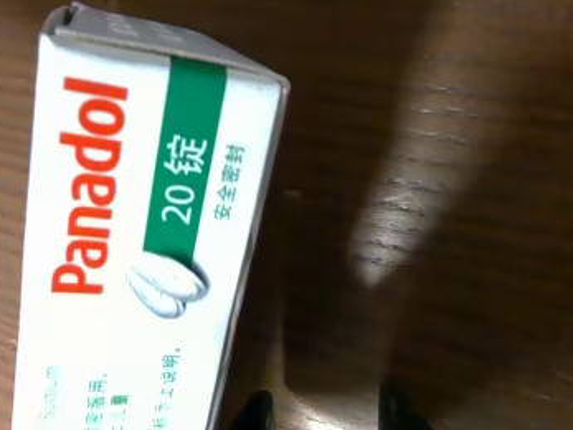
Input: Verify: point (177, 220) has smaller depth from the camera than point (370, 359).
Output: yes
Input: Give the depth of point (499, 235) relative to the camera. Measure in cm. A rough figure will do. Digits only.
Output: 8
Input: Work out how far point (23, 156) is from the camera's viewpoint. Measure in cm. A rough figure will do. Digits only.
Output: 12
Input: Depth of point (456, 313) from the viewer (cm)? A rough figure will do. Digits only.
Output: 9
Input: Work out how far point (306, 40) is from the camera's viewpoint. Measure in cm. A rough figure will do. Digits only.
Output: 9
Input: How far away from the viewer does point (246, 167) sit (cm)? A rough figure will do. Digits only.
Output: 7
